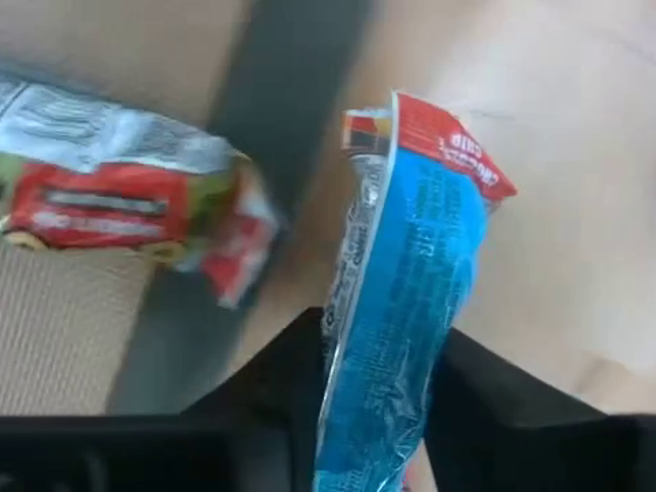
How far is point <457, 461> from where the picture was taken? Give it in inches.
Roughly 2.8 inches from the viewpoint.

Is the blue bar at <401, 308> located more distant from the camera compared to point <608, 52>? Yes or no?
no

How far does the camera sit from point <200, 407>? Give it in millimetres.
Depth: 60 millimetres.

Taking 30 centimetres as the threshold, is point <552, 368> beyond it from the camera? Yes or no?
no

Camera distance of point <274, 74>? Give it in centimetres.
Roughly 10.1 centimetres.

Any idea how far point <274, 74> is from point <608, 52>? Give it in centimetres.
They're about 7.9 centimetres apart.

